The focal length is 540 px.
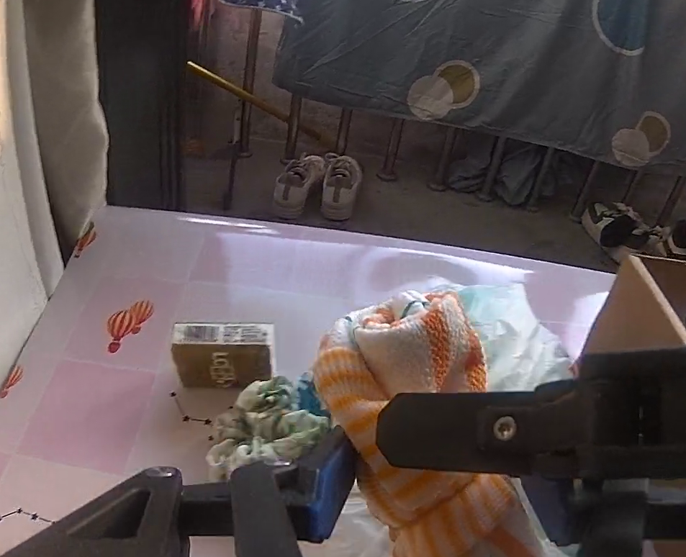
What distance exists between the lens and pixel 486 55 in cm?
122.2

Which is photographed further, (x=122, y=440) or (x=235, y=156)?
(x=235, y=156)

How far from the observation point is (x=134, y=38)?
0.596m

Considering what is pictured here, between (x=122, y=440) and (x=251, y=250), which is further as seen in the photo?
(x=251, y=250)

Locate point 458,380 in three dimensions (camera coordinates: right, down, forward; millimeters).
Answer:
(30, 27, 137)

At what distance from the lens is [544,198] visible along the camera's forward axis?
1.494 metres

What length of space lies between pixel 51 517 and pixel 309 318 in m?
0.268

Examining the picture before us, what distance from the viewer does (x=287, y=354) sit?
0.431 metres

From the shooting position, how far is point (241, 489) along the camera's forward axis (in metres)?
0.094

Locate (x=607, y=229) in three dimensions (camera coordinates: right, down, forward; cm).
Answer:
(72.1, -14.5, 135.3)

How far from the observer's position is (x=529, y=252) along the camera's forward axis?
1.341 metres

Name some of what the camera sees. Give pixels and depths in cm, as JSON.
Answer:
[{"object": "table", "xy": [97, 399], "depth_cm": 38.0}]

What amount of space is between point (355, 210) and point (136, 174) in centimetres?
75.2

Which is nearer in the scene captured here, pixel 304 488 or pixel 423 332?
pixel 304 488

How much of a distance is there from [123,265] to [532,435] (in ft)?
1.576

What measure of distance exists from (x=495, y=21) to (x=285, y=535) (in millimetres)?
1331

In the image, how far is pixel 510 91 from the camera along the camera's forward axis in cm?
126.5

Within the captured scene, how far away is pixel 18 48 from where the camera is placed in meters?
0.323
